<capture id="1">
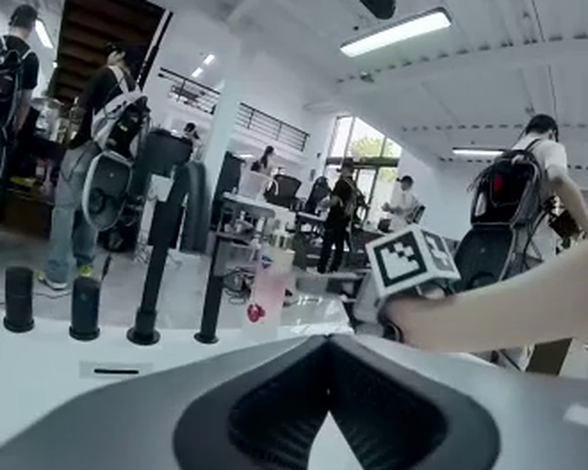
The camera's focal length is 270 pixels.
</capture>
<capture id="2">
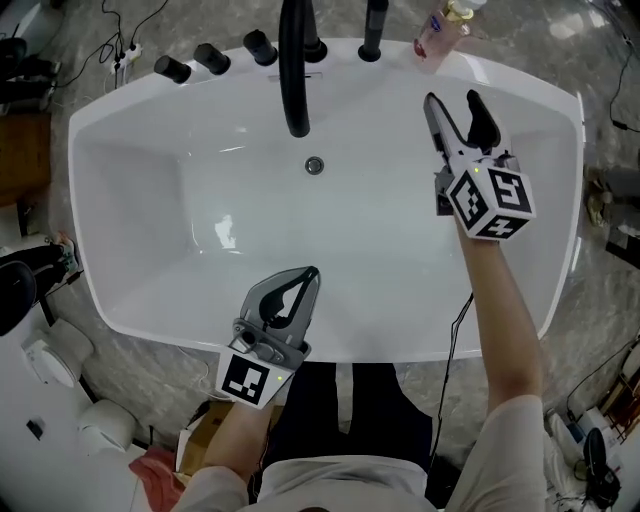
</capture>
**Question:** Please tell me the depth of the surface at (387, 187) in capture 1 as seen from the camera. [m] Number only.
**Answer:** 4.63

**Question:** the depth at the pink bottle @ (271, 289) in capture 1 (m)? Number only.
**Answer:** 0.52

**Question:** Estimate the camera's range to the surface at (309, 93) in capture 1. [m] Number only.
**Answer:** 4.86

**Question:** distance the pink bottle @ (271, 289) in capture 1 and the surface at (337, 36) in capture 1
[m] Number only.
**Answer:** 3.26

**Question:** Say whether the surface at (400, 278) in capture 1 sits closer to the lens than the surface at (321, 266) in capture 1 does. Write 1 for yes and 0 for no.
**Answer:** 1

